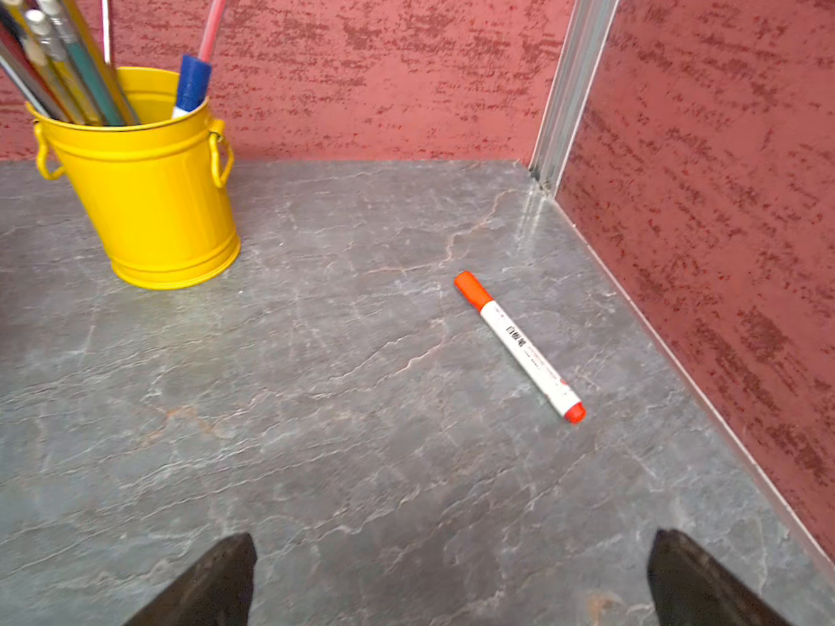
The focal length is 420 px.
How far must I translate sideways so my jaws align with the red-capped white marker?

2 in right

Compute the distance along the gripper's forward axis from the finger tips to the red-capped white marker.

8 in

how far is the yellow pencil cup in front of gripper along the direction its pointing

8 in

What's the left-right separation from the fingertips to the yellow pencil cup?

7 in left

